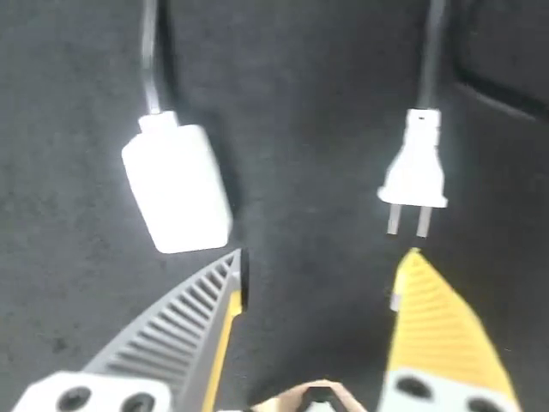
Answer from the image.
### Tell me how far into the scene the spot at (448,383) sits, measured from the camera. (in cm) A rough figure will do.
7

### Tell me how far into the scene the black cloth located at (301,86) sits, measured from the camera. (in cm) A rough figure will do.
15

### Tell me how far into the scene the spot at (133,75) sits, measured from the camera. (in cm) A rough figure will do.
15

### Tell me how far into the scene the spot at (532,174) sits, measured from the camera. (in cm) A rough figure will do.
17

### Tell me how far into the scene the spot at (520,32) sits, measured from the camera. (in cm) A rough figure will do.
14

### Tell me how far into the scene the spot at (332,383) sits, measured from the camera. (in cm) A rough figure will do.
22

